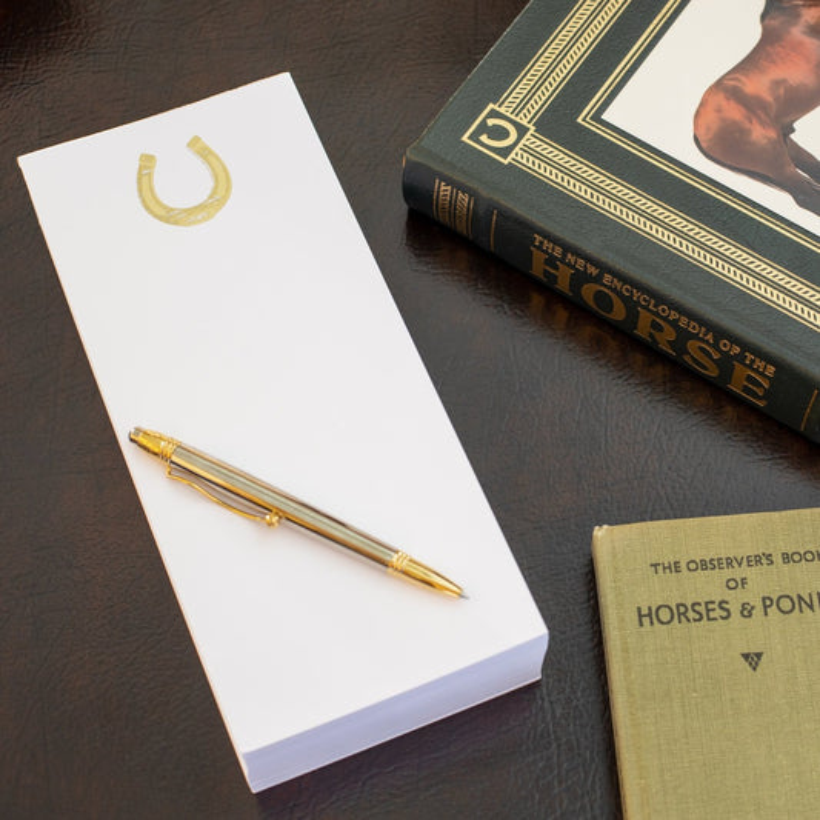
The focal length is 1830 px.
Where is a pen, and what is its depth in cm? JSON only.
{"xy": [277, 505], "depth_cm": 63.6}
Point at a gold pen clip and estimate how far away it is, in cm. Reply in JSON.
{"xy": [223, 497], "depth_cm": 64.3}
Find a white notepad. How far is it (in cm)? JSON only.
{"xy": [291, 420], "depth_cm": 65.8}
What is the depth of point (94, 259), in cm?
68.8
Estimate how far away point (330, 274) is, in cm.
68.5
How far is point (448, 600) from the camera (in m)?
0.625
